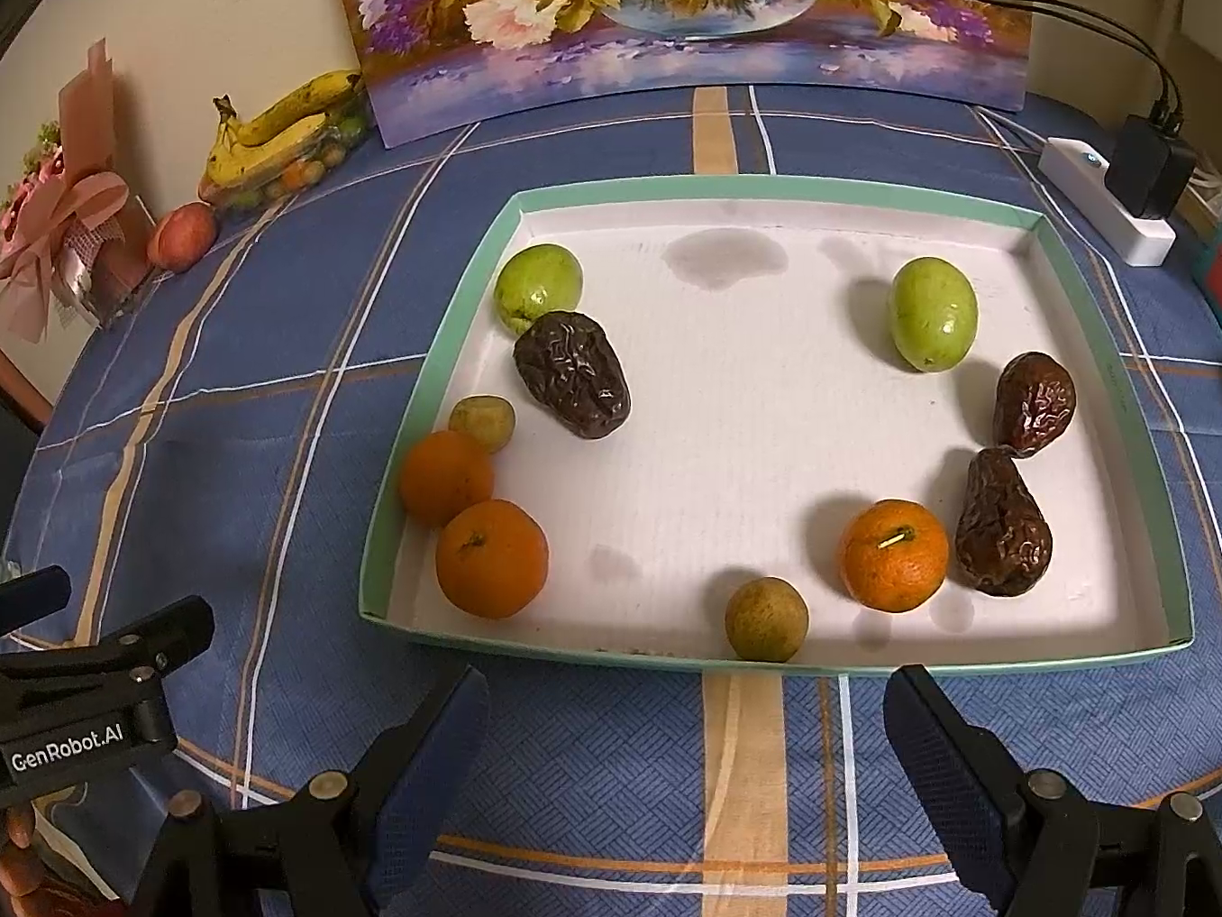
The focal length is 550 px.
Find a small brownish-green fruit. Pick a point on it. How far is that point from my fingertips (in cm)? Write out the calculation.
Where the fingertips would meet: pixel (687, 672), depth ≈ 12.9 cm
Small brownish-green fruit: pixel (767, 619), depth ≈ 15.7 cm
Forward = object depth − fingertip depth = 15.7 − 12.9 = 2.8 cm
Right of the fingertips ≈ 2.3 cm
Down from the fingertips ≈ -0.8 cm
Straight-line distance = √(forward² + right² + down²) = √(2.8² + 2.3² + (-0.8)²) = 3.7 cm
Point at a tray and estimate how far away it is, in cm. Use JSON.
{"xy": [737, 294], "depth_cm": 24.0}
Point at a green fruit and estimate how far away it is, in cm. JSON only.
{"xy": [933, 298], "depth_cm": 18.7}
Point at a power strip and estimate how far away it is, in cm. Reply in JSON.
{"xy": [1072, 164], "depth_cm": 25.4}
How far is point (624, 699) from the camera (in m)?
0.173
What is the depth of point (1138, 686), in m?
0.151
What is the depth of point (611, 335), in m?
0.235
